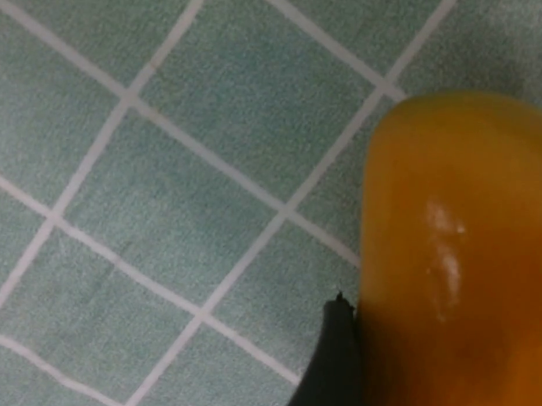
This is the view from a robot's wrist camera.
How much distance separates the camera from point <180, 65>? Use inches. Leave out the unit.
5.4

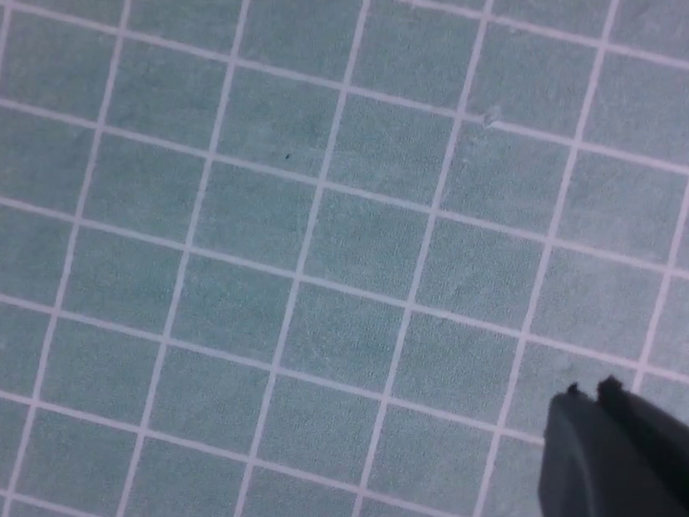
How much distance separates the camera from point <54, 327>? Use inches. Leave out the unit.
12.6

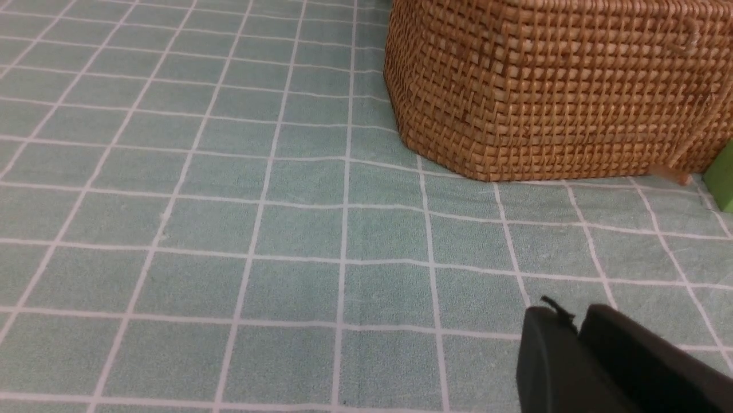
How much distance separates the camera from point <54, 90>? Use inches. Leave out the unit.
13.9

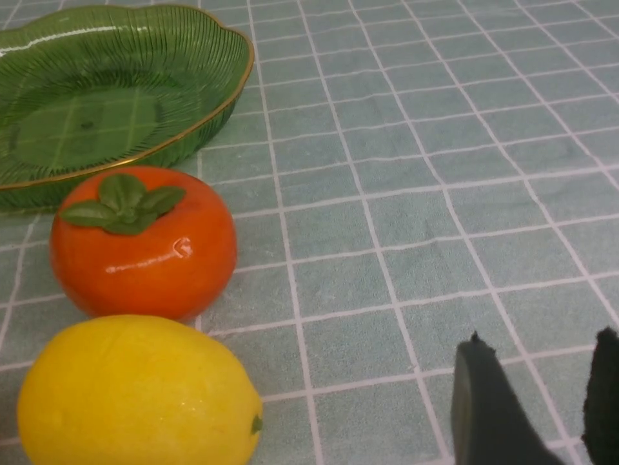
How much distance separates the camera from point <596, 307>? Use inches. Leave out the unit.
11.1

